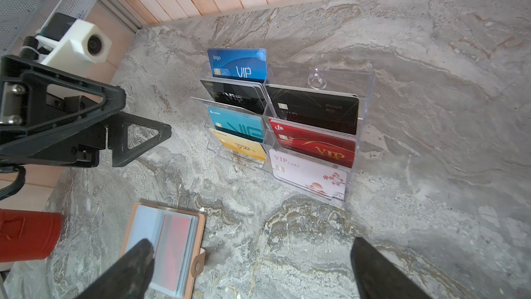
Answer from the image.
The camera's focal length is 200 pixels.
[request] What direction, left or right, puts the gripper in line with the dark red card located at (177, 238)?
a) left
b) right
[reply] a
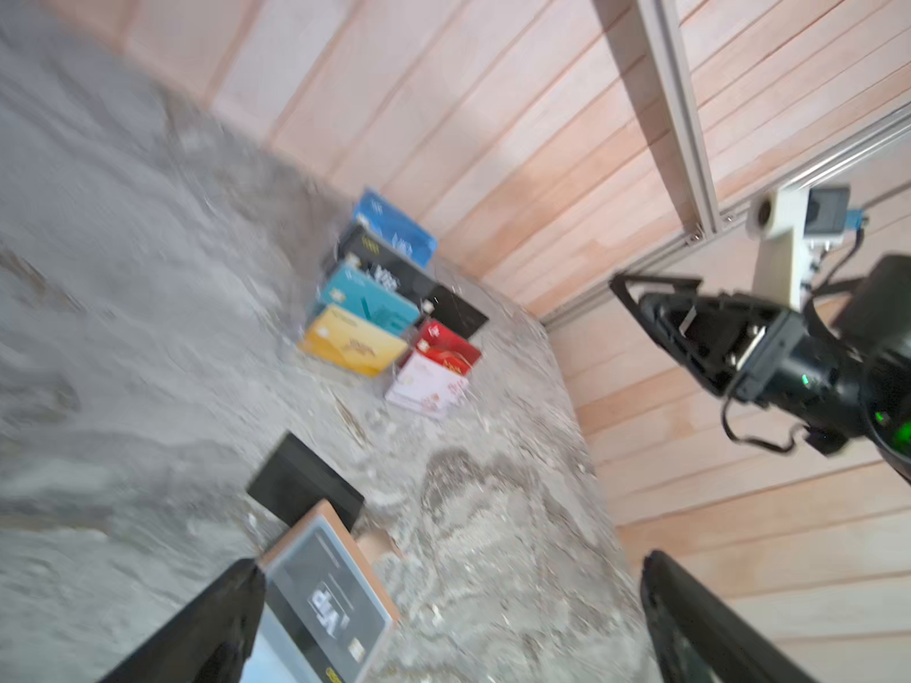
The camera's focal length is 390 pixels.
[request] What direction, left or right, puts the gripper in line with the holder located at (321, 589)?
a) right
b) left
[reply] b
